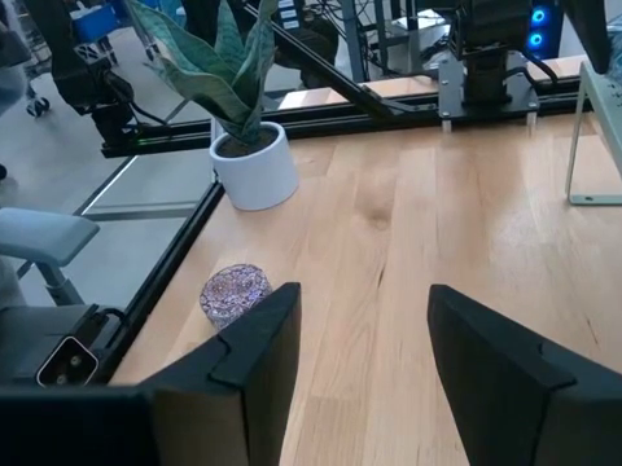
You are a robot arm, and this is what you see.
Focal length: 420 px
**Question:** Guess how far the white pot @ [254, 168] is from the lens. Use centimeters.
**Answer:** about 49.3 cm

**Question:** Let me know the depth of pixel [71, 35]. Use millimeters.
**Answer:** about 640 mm

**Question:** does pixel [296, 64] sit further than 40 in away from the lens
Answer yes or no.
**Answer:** no

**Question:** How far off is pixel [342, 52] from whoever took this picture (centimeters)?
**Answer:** about 199.7 cm

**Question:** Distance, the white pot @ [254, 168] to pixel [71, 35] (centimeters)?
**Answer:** about 39.5 cm

